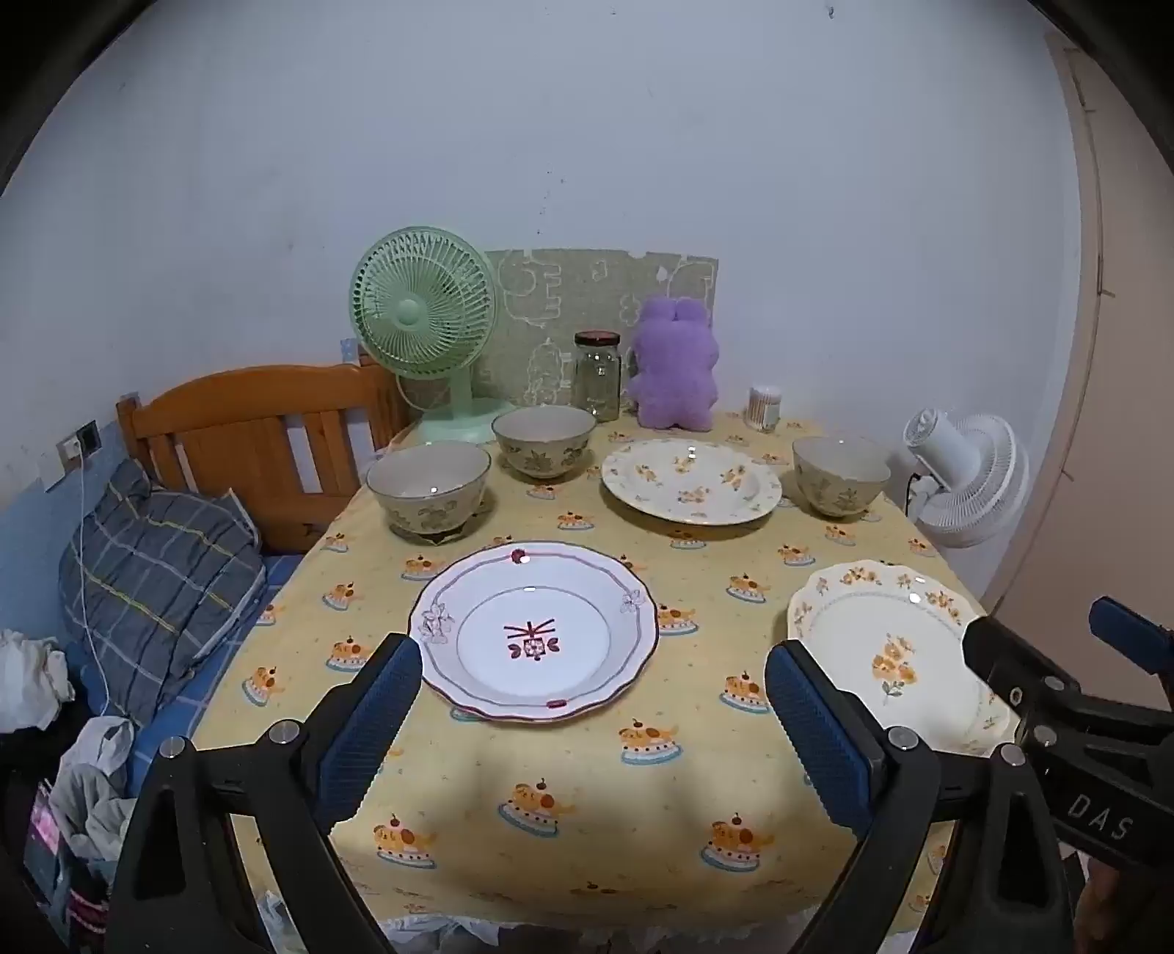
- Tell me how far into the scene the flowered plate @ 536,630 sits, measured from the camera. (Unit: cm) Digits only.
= 33.3
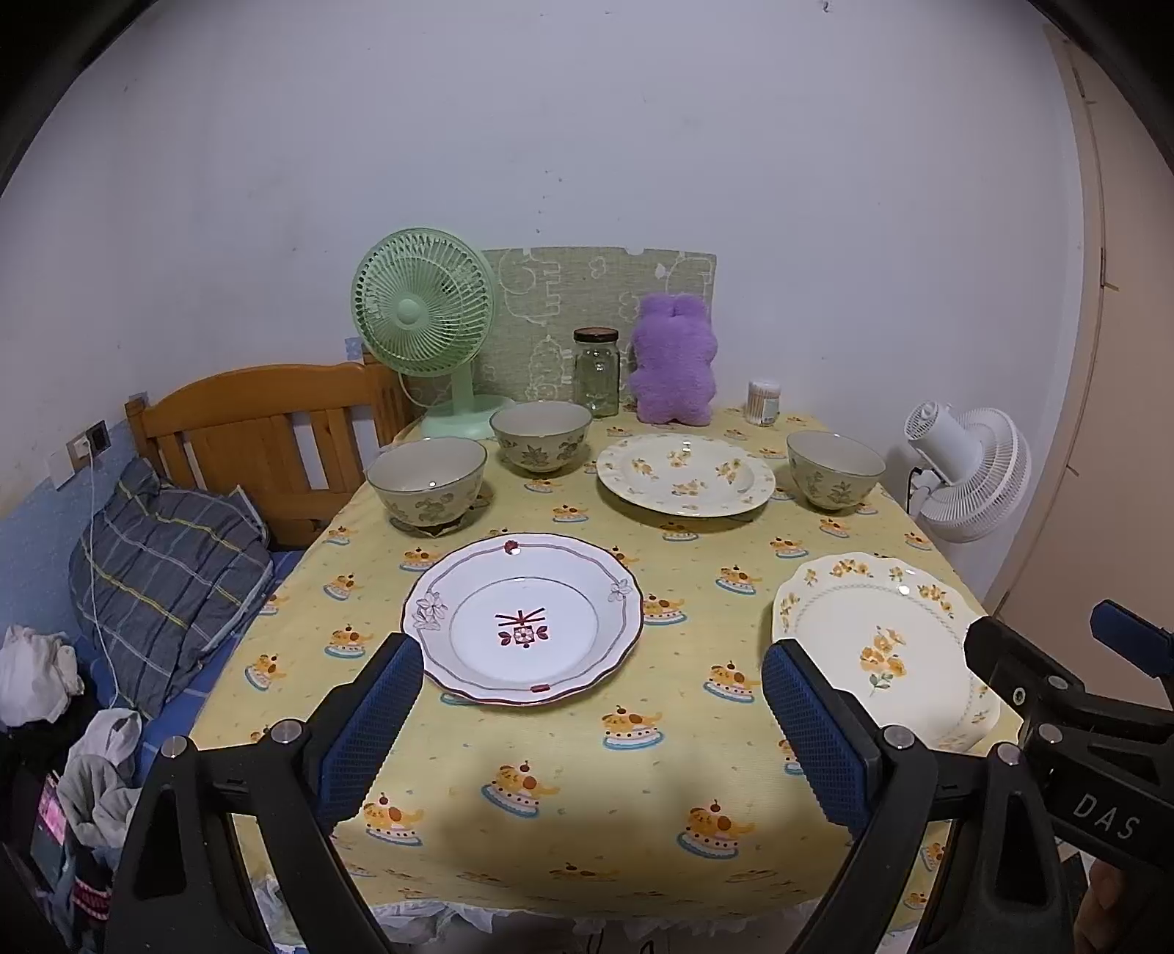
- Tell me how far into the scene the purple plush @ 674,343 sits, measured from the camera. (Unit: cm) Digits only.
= 66.0
